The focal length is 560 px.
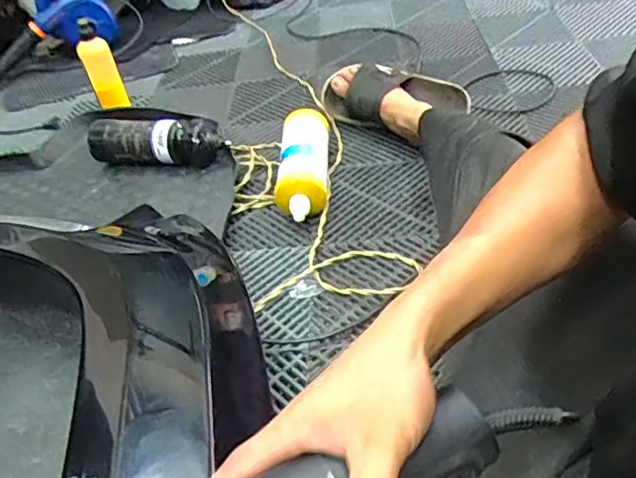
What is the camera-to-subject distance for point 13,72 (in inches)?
58.73

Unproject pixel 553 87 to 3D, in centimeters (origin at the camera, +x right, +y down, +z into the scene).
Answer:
(45.9, -29.4, 108.1)

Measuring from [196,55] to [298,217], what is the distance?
0.703 metres

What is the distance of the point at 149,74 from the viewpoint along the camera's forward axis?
1.316 meters

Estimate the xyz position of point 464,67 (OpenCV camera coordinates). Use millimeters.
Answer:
(314, -367, 1192)

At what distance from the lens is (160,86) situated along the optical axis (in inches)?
51.20

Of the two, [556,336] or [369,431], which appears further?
[556,336]

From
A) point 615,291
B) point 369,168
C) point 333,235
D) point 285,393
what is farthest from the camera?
point 369,168

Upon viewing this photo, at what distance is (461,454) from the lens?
12.38 inches

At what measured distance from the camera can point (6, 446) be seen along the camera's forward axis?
2.211ft

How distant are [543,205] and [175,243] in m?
0.480

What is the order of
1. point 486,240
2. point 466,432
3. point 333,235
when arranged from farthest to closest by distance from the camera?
point 333,235, point 486,240, point 466,432

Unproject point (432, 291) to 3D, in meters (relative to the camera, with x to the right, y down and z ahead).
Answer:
(0.070, 0.032, 0.341)

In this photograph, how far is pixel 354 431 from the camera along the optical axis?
28.5 centimetres

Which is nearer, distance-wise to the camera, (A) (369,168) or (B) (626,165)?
(B) (626,165)

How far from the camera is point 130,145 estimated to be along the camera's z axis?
1.017 meters

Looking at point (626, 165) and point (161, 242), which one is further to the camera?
point (161, 242)

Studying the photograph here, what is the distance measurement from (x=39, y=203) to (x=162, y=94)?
38.1 centimetres

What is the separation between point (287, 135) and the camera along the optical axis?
0.930 m

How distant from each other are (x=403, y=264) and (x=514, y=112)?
42.8 centimetres

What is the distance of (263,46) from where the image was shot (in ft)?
4.430

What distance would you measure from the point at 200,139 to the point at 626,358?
2.542ft

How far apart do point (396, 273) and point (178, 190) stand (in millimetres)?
439
